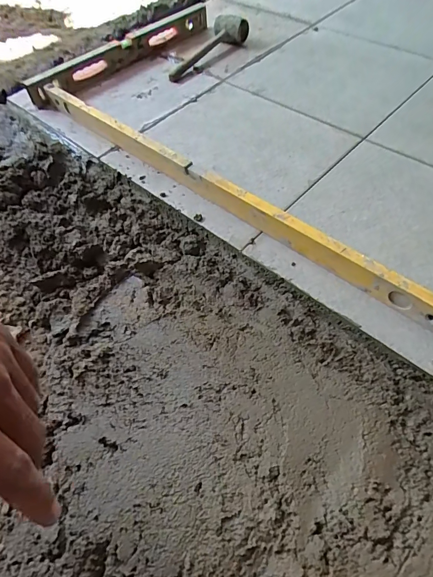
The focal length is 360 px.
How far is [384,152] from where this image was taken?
74.9 centimetres

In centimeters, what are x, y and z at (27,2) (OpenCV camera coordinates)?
(-95.7, -145.2, 184.9)

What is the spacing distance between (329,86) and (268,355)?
2.445 feet

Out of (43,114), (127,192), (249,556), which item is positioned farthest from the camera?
(43,114)

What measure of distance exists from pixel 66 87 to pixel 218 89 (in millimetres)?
399

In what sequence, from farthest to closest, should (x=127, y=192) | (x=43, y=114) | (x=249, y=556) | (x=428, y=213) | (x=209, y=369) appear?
(x=43, y=114) > (x=127, y=192) > (x=428, y=213) > (x=209, y=369) > (x=249, y=556)

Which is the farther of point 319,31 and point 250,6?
point 250,6

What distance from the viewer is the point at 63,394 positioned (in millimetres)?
507

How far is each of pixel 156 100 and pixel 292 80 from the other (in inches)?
13.95

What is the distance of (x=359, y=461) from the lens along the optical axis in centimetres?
44.0

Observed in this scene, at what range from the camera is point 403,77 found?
35.64 inches

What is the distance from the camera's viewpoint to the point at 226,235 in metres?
0.64

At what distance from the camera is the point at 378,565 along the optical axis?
1.244 ft

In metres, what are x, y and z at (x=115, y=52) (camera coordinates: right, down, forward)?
(-0.297, -0.691, 1.070)

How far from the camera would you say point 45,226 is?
2.337 ft

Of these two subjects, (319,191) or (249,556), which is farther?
(319,191)

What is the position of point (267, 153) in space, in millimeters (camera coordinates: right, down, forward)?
(108, -286, 774)

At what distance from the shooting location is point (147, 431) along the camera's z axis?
475mm

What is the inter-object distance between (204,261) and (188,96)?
0.55 meters

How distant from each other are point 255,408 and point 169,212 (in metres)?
0.41

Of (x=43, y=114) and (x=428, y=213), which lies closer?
(x=428, y=213)

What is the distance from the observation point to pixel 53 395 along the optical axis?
51.1 cm

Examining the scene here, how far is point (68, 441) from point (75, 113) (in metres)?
0.73
